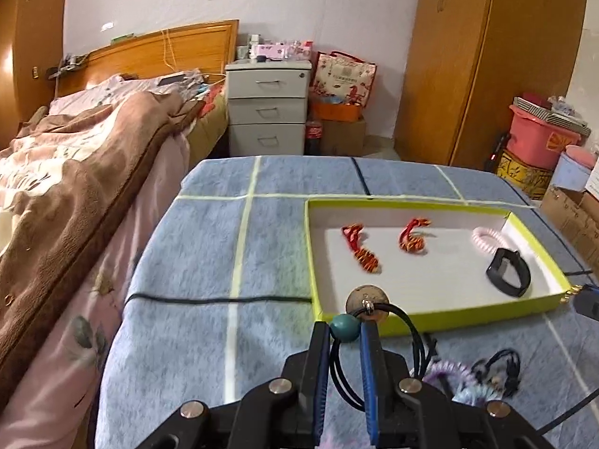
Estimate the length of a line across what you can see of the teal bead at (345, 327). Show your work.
Actual span ≈ 1.2 cm
Edge pixels: (340, 314), (351, 341)
Span in pixels = √((351 − 340)² + (341 − 314)²) = 29 px
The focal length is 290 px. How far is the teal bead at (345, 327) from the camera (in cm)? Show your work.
Depth = focal length × actual span / span in pixels = 290 × 1.2 / 29 = 12.0 cm
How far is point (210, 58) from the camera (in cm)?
122.9
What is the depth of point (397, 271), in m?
0.28
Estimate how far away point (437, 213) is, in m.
0.33
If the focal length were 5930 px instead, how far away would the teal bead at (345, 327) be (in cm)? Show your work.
Depth = focal length × actual span / span in pixels = 5930 × 1.2 / 29 = 245.4 cm
